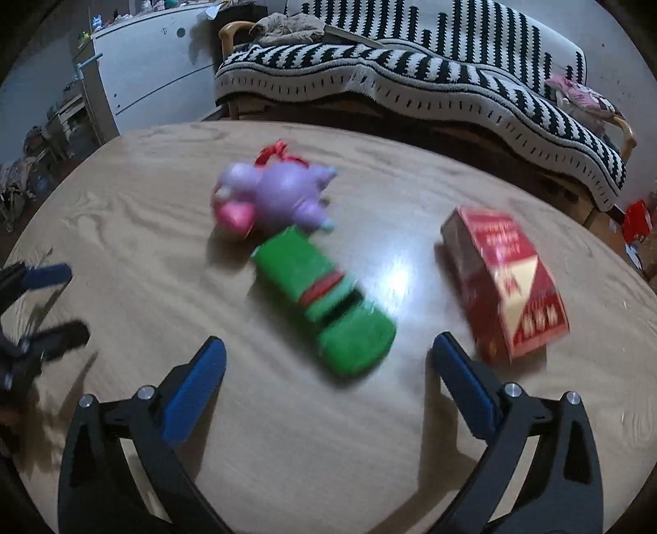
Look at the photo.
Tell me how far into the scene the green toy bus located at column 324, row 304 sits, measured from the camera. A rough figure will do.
Roughly 10 cm from the viewpoint.

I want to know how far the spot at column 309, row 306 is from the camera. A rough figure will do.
10 cm from the camera.

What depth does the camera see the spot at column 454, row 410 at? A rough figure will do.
Estimated at 9 cm.

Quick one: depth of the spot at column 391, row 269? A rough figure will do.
That's 14 cm.

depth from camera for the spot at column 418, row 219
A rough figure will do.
Approximately 16 cm.

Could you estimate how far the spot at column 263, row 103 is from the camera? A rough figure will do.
The spot at column 263, row 103 sits about 76 cm away.

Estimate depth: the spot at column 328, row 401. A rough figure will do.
I'd estimate 10 cm.

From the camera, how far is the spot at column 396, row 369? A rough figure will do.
The depth is 11 cm.

